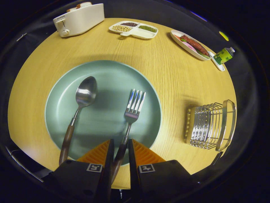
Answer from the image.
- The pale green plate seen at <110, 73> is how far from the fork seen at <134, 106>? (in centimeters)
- roughly 8 cm
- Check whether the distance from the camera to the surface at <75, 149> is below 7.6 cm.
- no
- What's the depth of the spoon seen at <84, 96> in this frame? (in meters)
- roughly 0.14 m
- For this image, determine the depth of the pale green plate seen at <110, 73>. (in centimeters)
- roughly 16 cm
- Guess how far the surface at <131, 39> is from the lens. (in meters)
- roughly 0.22 m
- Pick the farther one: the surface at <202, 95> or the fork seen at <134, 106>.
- the surface at <202, 95>
